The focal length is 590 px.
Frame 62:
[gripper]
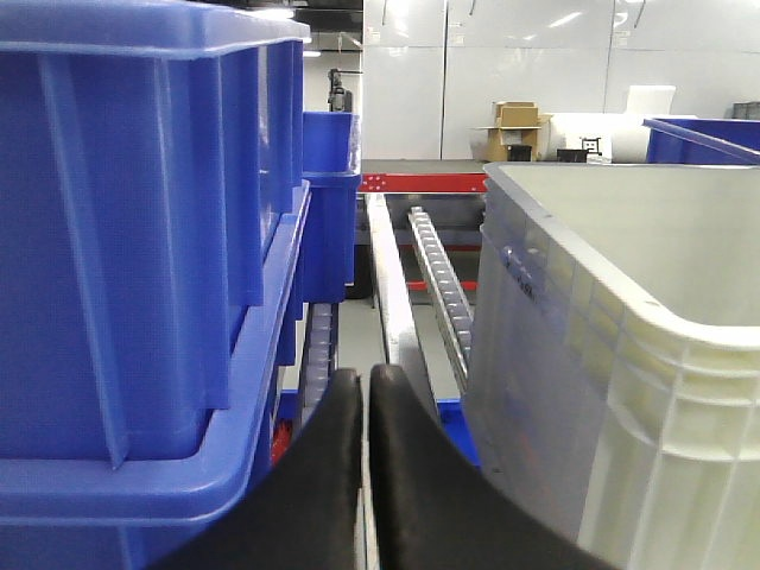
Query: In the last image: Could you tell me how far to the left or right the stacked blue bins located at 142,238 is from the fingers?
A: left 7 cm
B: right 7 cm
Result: A
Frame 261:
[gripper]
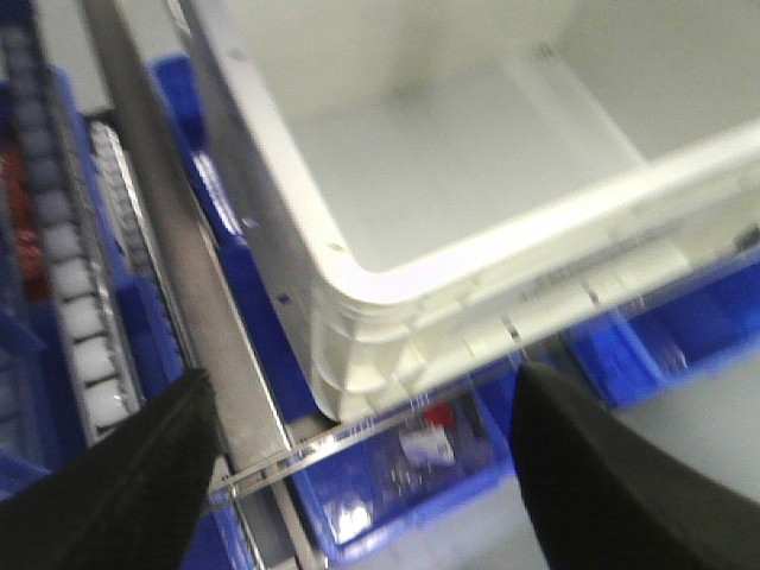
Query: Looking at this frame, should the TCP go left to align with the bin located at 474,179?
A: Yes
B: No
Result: B
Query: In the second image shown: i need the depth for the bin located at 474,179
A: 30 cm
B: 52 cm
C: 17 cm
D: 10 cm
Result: B
